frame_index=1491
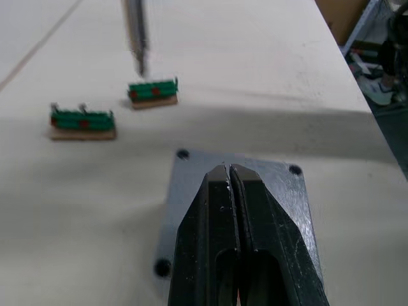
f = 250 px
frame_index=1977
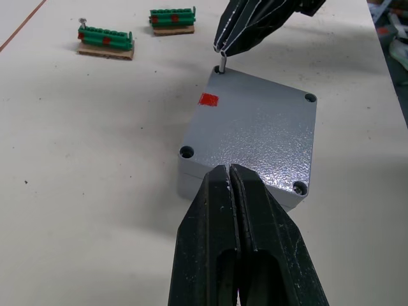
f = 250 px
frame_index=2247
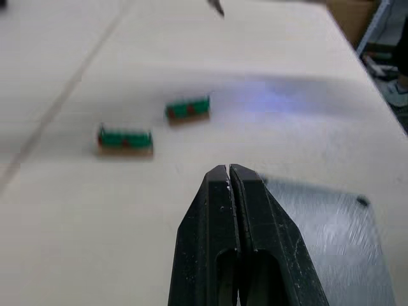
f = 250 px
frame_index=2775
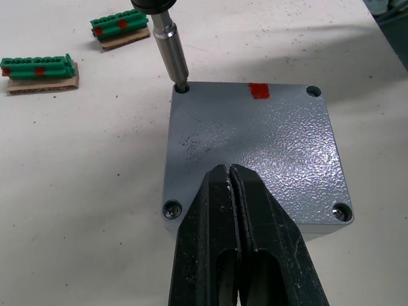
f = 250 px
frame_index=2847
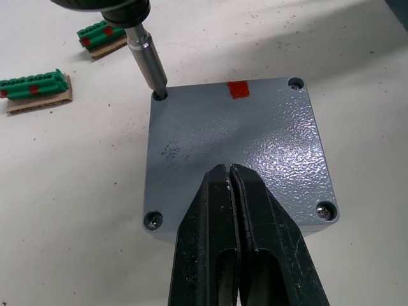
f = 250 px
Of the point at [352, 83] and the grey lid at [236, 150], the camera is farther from the point at [352, 83].
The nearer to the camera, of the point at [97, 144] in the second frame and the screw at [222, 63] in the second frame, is the screw at [222, 63] in the second frame.
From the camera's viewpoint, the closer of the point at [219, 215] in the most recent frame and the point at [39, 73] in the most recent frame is the point at [219, 215] in the most recent frame.
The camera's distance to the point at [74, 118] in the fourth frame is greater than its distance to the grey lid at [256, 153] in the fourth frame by 7.3 cm.
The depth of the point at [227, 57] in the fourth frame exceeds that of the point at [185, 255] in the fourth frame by 15.5 cm.
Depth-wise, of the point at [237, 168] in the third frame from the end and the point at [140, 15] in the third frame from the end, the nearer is the point at [237, 168] in the third frame from the end.
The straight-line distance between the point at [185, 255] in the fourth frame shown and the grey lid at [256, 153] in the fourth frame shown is 6.0 cm.
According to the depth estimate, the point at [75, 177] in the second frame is 17.4 cm from the camera.
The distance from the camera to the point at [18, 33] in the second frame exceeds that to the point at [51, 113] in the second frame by 4.6 cm.
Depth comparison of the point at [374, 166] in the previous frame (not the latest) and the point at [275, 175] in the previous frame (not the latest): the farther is the point at [374, 166] in the previous frame (not the latest).
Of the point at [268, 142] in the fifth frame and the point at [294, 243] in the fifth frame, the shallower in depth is the point at [294, 243] in the fifth frame.
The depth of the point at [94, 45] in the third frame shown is 36.4 cm.
